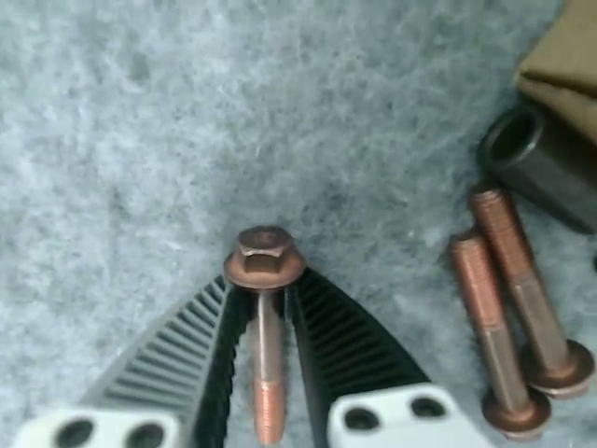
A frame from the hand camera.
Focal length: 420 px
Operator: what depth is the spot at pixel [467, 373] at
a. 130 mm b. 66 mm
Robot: a
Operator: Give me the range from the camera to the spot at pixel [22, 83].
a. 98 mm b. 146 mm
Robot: a
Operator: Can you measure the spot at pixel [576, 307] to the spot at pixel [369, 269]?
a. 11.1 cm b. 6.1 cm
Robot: b
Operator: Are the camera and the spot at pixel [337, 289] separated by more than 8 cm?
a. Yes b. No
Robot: a
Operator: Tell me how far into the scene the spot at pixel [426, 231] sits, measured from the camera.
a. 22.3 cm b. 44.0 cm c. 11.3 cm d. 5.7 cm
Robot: c
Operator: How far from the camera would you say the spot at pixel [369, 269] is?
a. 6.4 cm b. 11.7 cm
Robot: b
